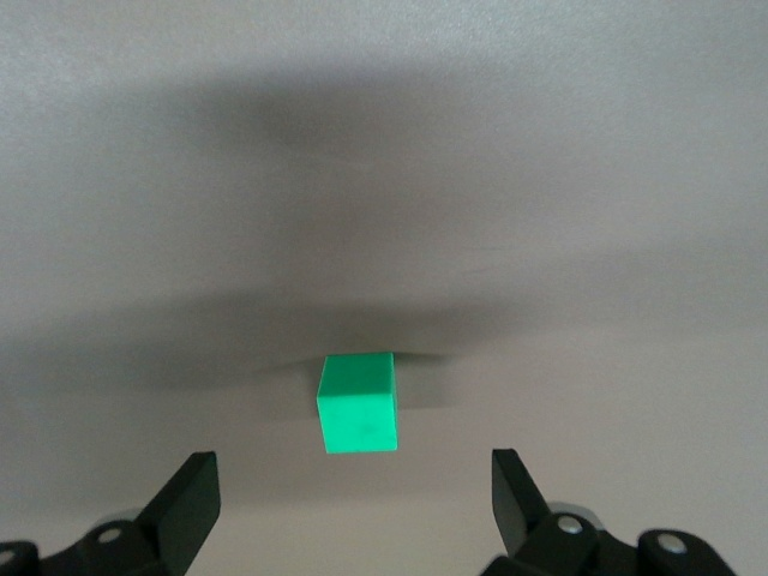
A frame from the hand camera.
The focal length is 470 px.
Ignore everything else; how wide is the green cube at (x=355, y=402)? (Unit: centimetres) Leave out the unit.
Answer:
3.7
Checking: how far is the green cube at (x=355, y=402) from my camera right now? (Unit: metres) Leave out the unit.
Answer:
0.212
